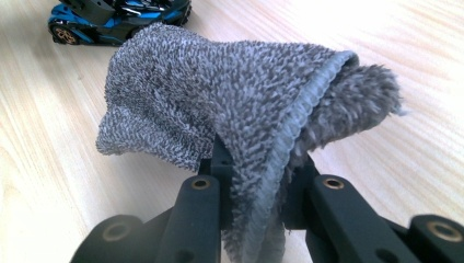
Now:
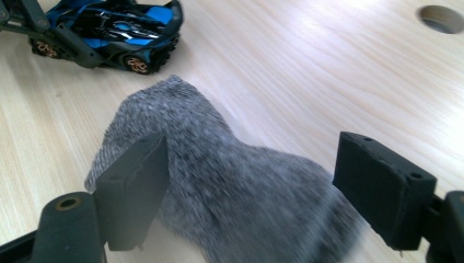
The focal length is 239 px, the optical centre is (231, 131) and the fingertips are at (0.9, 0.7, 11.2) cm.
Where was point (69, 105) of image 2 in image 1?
[91, 86]
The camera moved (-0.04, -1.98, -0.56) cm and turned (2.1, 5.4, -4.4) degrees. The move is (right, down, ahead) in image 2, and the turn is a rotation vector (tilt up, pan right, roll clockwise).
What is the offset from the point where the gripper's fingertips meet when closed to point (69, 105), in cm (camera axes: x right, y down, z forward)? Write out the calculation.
Same point in image 1: (91, 86)
Lens distortion: small
Without the rotation = (91, 86) rotated by (-2.1, -5.4, 4.4) degrees = (64, 80)
Shift in y = 80 - 105 = -25 px
Pixels from centre = 80 - 131 = -51 px
Depth = (focal length × move down - pixels from centre × move ahead) / shift = (239 × (-1.98) - (-51) × (-0.56)) / (-25) = (-473.22 - 28.56) / (-25) = -501.78 / (-25) = 20.1 cm
Right of the camera ≈ -13.8 cm
Down from the camera ≈ -2.2 cm
From the fingertips = (right, down, depth) - fingertips = (-13.8, -2.2, 20.1) - (0.9, 0.7, 11.2) = (-14.7, -2.9, 8.9) cm
Between the fingers? no
